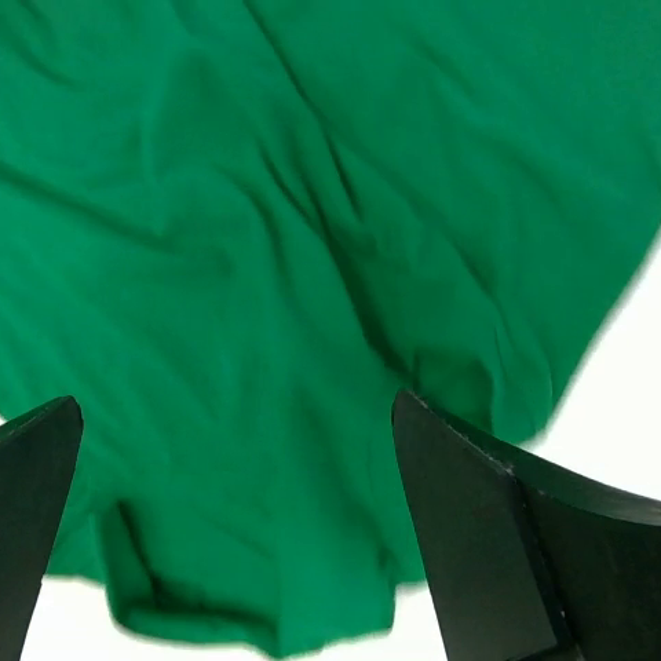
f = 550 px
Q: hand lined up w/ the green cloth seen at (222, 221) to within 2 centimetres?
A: No.
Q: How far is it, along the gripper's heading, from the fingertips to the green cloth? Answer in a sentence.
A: The along-axis distance from the fingertips to the green cloth works out to 11.8 centimetres.
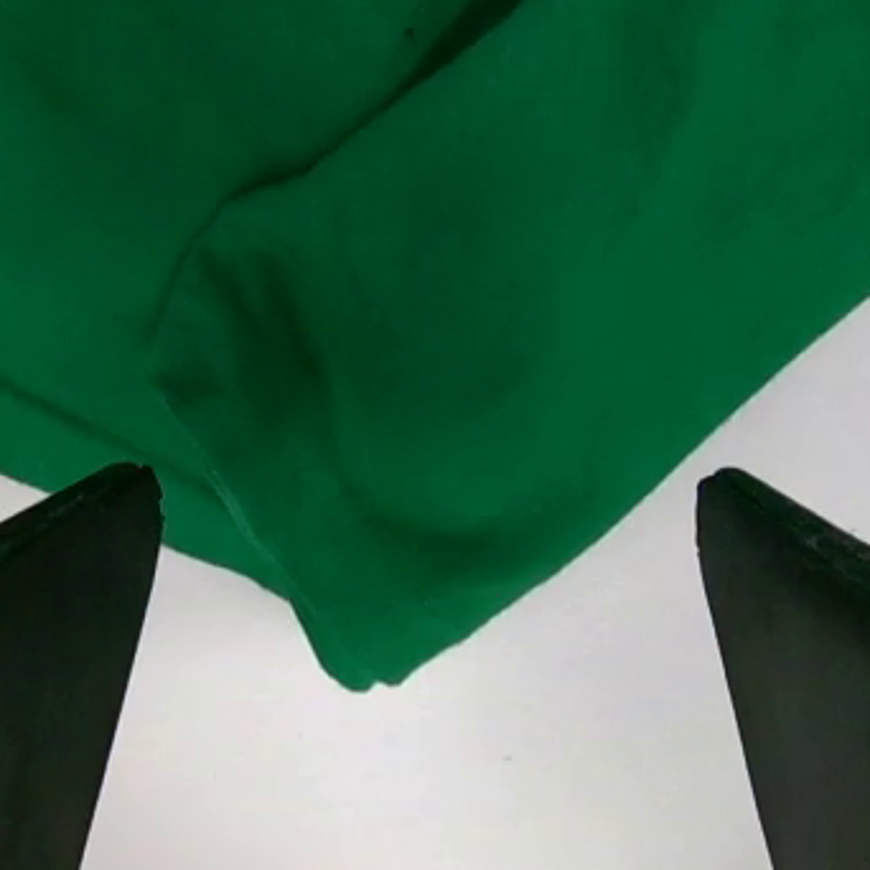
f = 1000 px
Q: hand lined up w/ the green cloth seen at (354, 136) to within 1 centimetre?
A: No.
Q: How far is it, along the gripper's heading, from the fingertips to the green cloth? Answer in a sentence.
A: The along-axis distance from the fingertips to the green cloth works out to 5.3 centimetres.
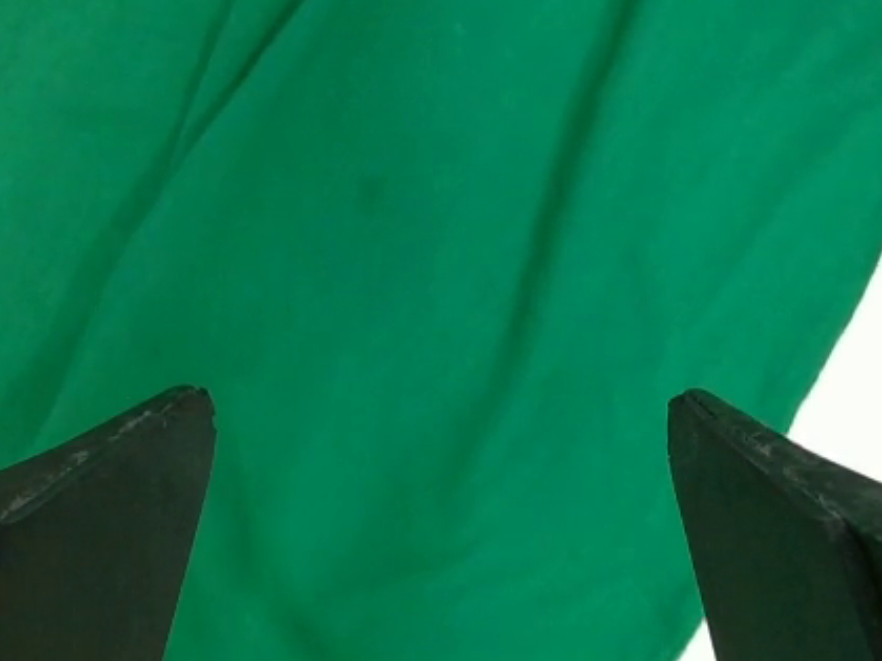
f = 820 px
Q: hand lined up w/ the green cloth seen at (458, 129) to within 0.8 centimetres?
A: No.
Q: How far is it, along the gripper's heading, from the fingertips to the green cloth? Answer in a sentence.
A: The along-axis distance from the fingertips to the green cloth works out to 10.2 centimetres.
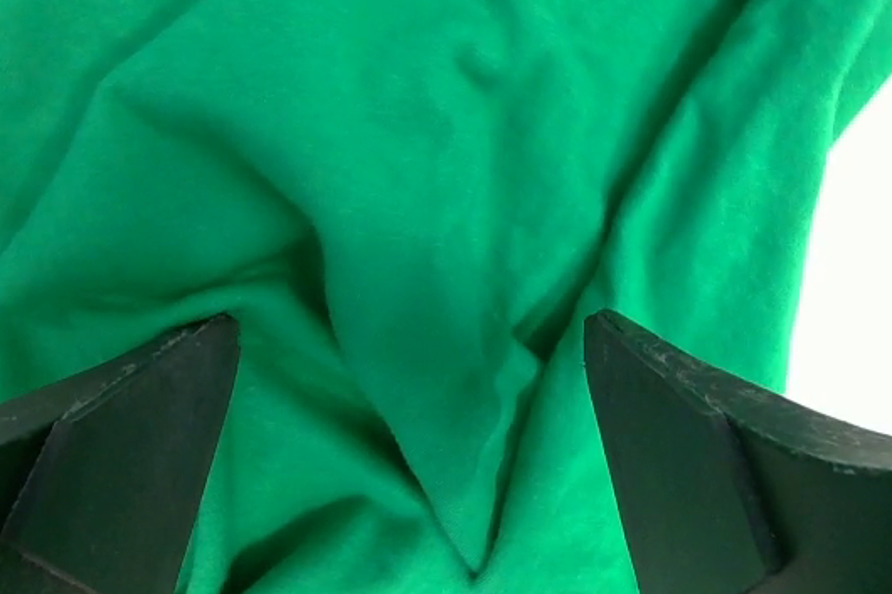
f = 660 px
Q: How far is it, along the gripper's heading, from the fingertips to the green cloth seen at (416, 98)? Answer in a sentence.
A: The along-axis distance from the fingertips to the green cloth works out to 2.6 centimetres.
